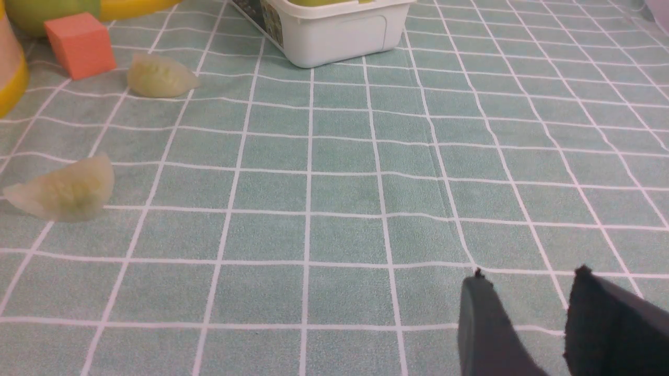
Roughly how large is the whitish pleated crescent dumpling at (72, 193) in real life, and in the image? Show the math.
Actual size ≈ 5.4 cm
Opposite edges: (25, 211), (114, 179)
Size in the image = sqrt((114 - 25)^2 + (211 - 179)^2) = 95 px
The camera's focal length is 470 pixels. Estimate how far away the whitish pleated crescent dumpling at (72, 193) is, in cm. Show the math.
Depth = focal length * actual size / size in the image = 470 * 5.4 / 95 = 26.7 cm
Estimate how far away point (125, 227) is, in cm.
27.8
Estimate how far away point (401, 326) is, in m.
0.245
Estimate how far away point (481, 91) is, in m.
0.425
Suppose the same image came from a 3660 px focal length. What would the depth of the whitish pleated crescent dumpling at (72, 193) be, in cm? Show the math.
Depth = focal length * actual size / size in the image = 3660 * 5.4 / 95 = 208.0 cm
